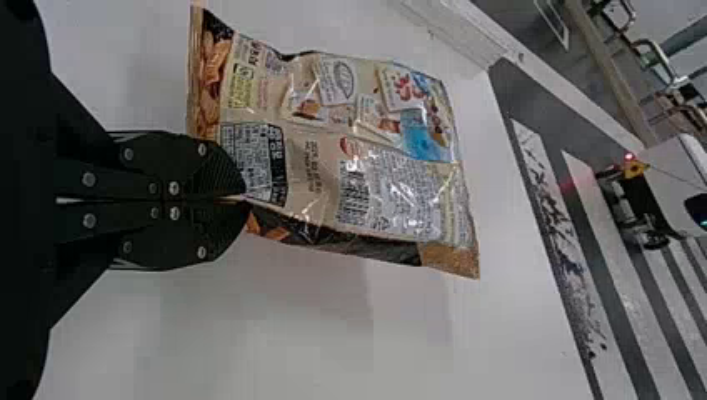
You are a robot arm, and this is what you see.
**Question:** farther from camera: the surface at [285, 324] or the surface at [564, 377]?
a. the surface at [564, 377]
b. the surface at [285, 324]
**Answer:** a

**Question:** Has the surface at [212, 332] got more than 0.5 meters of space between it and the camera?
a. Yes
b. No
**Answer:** b

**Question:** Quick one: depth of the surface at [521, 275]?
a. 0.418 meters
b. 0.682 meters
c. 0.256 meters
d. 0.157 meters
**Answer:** a

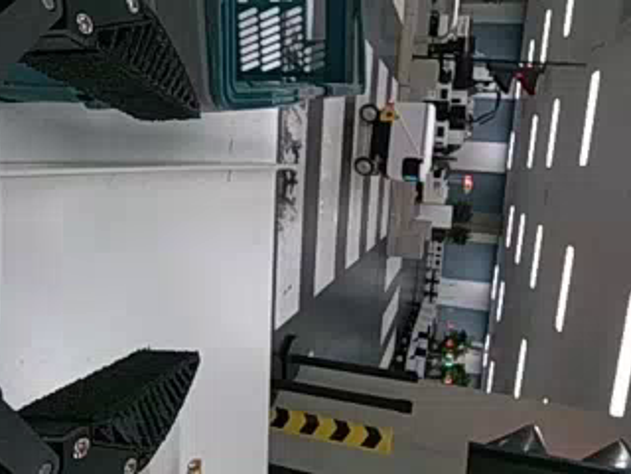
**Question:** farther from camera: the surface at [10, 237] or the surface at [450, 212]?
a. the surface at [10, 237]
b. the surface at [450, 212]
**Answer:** b

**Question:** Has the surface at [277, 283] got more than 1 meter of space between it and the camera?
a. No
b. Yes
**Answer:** b

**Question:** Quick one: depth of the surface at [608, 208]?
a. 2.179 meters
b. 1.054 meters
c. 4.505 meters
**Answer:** c

